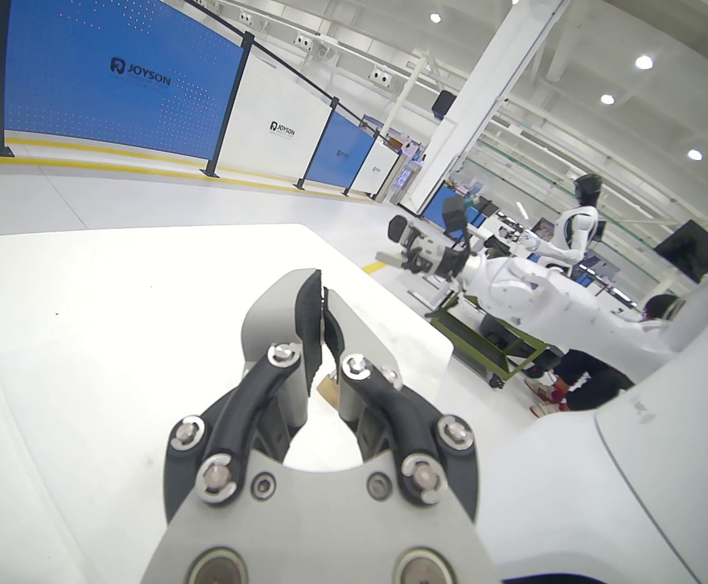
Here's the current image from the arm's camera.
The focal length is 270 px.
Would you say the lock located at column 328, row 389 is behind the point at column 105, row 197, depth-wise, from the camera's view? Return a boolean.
False
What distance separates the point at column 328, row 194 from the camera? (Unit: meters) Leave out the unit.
4.09
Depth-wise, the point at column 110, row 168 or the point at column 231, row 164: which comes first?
point at column 110, row 168
